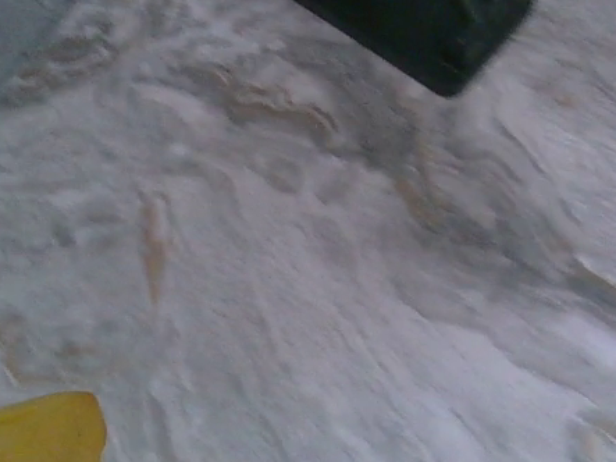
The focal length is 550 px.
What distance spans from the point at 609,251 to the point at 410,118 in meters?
0.103

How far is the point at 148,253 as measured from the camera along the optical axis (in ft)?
0.800

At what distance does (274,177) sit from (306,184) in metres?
0.015

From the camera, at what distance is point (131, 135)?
0.265 metres

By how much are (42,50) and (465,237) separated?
0.231 m

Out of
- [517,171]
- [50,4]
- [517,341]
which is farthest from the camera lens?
[50,4]

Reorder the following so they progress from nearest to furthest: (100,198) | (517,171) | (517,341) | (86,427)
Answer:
(86,427) → (517,341) → (517,171) → (100,198)

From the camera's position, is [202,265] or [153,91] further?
[153,91]

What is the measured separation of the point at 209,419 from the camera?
217mm

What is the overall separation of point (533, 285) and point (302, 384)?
0.328 feet

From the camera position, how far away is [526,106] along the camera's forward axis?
0.238 metres

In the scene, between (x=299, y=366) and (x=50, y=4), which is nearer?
(x=299, y=366)

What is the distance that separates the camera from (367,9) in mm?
255

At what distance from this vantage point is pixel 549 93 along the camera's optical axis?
9.39 inches

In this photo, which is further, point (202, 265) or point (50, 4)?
point (50, 4)

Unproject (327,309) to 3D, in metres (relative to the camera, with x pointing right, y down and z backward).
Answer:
(0.008, 0.032, -0.223)

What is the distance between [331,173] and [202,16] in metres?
0.113

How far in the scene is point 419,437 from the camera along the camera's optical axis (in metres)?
0.202

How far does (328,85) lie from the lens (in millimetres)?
258

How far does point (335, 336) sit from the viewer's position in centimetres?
21.9

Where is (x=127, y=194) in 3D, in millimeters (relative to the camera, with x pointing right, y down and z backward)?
(-81, -17, -255)

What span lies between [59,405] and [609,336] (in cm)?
19.3

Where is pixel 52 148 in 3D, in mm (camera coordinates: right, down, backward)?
(-120, -39, -269)
